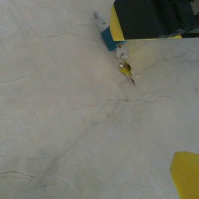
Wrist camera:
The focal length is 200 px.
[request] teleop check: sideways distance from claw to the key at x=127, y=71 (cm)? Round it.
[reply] About 6 centimeters to the right, I think.
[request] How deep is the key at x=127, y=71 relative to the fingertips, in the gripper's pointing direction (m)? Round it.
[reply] It's 0.14 meters.
